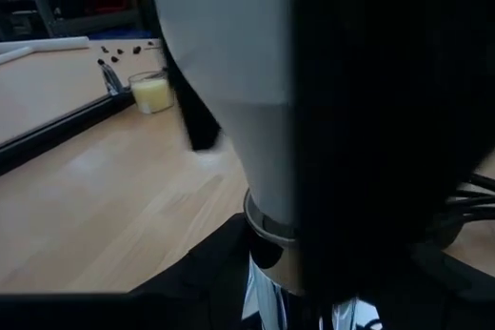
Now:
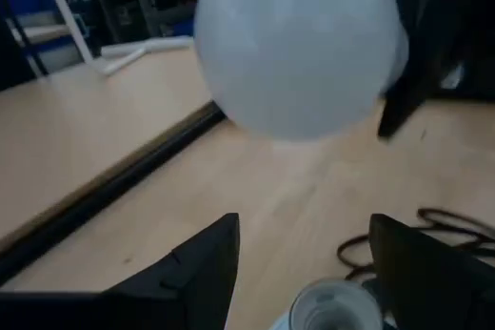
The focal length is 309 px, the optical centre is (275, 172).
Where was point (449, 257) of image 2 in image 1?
on the gripper
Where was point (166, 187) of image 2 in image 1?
[17, 190]
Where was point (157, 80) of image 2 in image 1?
[40, 77]
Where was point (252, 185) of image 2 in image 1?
[141, 179]
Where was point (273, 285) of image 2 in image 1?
hidden
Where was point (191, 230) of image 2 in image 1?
[41, 241]
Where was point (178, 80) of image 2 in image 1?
[68, 77]
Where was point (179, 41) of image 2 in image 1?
[77, 41]
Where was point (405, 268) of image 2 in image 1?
on the gripper
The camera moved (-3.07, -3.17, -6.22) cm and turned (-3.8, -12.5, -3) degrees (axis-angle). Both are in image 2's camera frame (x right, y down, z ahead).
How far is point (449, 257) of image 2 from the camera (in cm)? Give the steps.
Same point in image 1: it moves with the camera, so can't triangulate
Depth by eye ≈ 7.2 cm
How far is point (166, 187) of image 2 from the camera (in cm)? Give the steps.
Same point in image 1: (17, 190)
Lens distortion: small
With the camera's turn undone = (17, 190) rotated by (3.8, 12.5, 3) degrees = (115, 158)
Shift in x = 115 - 166 = -51 px
Pixels from centre = 115 - 275 = -160 px
Depth = (focal length * move right - pixels from centre * move ahead) / shift = (309 * (-3.07) - (-160) * (-6.22)) / (-51) = (-948.63 - 995.2) / (-51) = -1943.83 / (-51) = 38.1 cm
